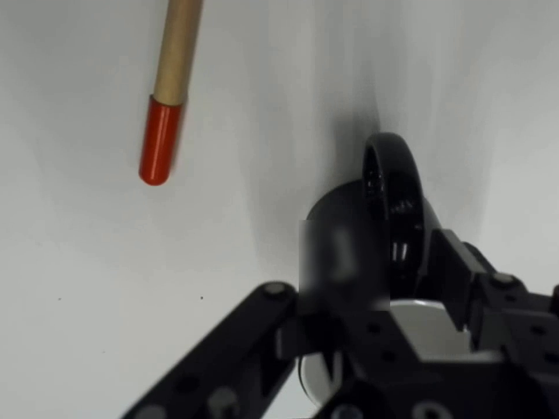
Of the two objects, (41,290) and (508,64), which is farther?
(41,290)

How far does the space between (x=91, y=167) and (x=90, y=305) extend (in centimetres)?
10.9

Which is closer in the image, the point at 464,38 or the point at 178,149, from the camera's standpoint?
the point at 464,38

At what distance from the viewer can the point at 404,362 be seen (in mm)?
85

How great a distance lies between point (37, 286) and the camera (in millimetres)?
302

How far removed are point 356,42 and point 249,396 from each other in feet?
0.566

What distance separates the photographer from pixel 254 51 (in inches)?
8.46

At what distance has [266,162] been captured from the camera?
24.5 cm

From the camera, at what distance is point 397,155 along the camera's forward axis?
17.6cm

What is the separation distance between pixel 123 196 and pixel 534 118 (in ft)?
0.780

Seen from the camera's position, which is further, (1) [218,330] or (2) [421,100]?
(2) [421,100]

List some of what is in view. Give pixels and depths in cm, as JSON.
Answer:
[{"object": "mug", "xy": [338, 203], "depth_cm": 23.8}]

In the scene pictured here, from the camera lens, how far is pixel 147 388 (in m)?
0.354

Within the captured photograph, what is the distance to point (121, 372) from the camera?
0.345 metres

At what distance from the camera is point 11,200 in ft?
0.881

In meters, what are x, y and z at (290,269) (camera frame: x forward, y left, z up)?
(0.283, -0.008, -0.039)

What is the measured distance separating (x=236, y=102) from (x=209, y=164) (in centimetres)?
4.1

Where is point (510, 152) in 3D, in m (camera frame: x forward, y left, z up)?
(0.231, -0.130, 0.032)
